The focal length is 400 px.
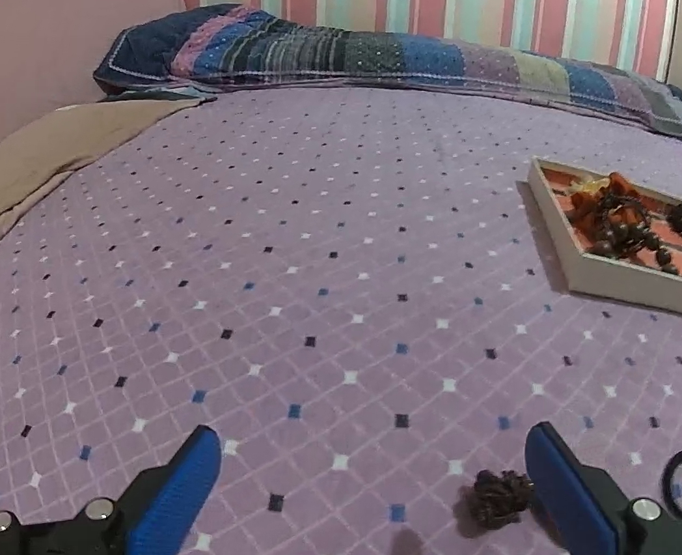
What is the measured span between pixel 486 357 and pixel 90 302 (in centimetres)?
28.8

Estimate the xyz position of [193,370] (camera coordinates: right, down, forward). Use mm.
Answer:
(-86, 52, 216)

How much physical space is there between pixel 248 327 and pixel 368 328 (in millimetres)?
75

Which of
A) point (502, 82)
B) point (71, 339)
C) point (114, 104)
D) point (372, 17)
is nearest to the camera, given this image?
point (71, 339)

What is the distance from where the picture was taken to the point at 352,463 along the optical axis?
17.0 cm

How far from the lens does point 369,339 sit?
9.34 inches

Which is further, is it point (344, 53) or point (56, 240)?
point (344, 53)

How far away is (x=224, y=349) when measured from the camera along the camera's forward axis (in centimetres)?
23.0

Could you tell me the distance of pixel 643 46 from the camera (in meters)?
1.228

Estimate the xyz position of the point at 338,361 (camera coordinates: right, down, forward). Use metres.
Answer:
(-0.002, 0.047, 0.222)

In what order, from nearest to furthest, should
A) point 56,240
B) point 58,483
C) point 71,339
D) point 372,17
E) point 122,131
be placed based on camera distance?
point 58,483, point 71,339, point 56,240, point 122,131, point 372,17

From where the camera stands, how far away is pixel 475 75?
3.126 feet

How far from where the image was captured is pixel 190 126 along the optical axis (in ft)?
2.255

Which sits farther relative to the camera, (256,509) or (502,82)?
(502,82)

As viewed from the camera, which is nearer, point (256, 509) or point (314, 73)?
point (256, 509)

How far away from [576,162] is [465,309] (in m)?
0.456

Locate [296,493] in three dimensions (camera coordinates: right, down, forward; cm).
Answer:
(-2.1, 9.4, 15.7)

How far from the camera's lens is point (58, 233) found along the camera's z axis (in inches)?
14.72

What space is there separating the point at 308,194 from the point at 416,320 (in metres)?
0.217

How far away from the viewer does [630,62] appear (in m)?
1.297

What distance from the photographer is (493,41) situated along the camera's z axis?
4.611 feet

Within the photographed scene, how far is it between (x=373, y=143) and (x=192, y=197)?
0.283 m

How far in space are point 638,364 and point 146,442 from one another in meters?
0.306
